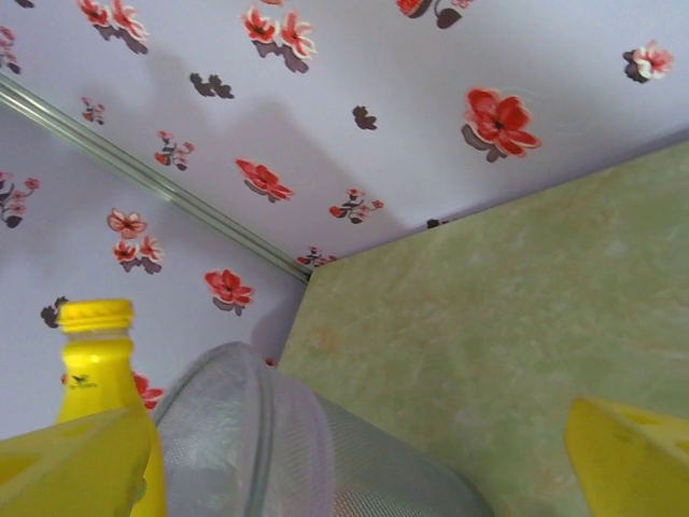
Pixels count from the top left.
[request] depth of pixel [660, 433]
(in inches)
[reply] 2.8 in
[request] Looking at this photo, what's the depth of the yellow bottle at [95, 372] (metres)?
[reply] 0.253 m
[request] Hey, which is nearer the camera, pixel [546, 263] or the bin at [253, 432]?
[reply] the bin at [253, 432]
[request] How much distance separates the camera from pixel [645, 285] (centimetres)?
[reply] 39.7 cm
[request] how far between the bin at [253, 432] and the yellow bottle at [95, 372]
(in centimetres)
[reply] 10.6 cm
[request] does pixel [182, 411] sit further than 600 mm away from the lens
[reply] no
